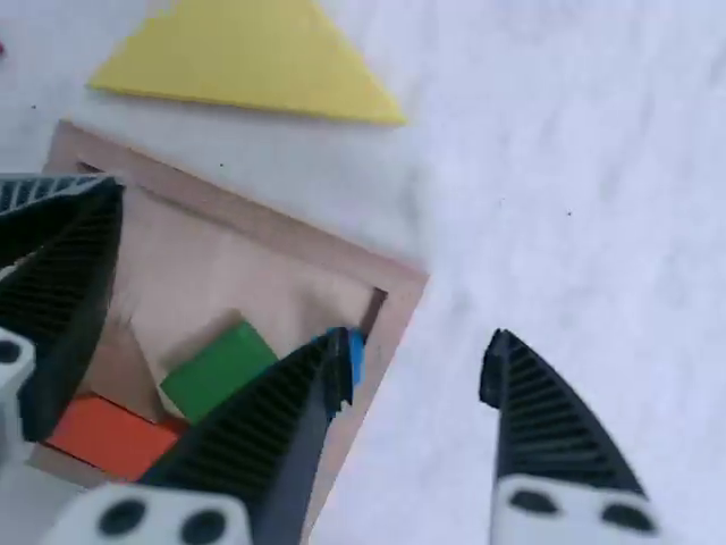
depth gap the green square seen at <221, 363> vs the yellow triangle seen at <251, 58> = 2.2 cm.
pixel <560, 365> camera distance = 17.3 cm.
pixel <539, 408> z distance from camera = 9.8 cm.
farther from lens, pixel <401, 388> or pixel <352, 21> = Pixel <401, 388>.
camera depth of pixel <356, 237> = 16.4 cm.
